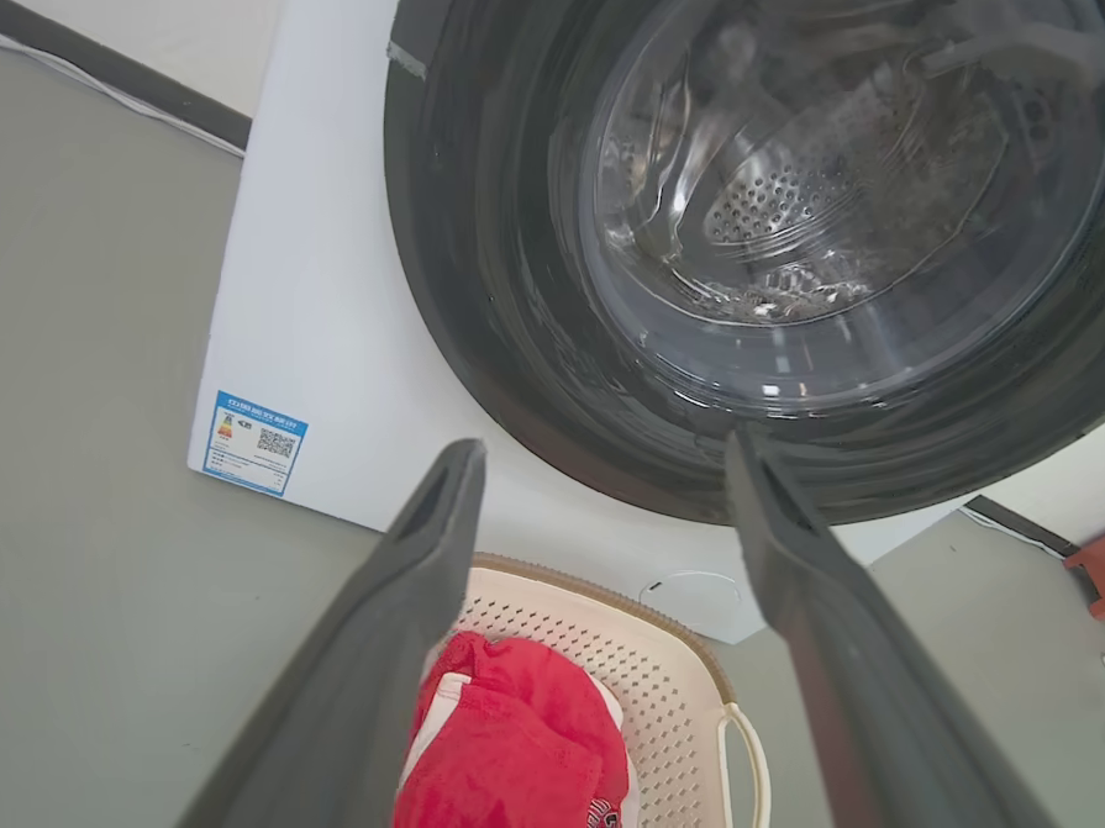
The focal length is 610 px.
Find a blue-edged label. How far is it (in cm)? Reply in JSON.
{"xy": [256, 437], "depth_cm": 52.3}
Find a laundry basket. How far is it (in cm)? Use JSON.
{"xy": [635, 650], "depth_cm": 52.8}
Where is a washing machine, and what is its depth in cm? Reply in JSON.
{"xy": [848, 194], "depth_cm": 39.1}
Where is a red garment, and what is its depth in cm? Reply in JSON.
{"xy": [520, 768], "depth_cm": 44.3}
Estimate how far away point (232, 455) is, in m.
0.543
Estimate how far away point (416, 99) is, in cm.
30.2
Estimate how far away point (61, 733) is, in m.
0.392
